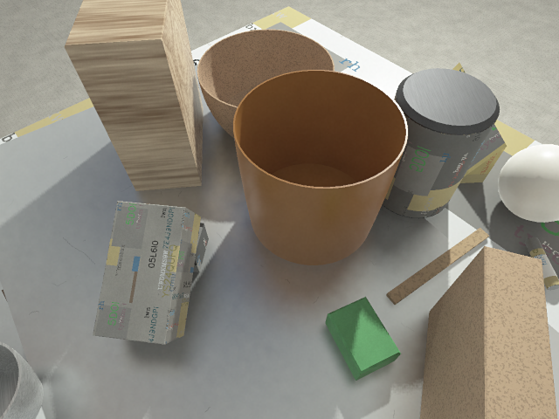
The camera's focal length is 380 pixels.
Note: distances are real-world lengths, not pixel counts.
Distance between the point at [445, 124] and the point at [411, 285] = 13 cm
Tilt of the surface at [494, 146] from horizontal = 60 degrees
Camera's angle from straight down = 36 degrees
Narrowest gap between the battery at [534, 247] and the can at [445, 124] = 7 cm
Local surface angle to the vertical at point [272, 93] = 1 degree
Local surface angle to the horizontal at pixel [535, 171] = 43 degrees
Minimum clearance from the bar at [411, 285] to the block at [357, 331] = 2 cm
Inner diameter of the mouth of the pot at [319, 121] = 12 cm
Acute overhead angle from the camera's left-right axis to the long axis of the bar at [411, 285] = 34 degrees
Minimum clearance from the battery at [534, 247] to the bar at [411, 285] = 3 cm
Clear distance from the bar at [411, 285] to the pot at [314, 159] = 4 cm
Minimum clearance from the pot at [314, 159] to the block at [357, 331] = 4 cm
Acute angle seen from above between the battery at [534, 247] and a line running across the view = 88 degrees
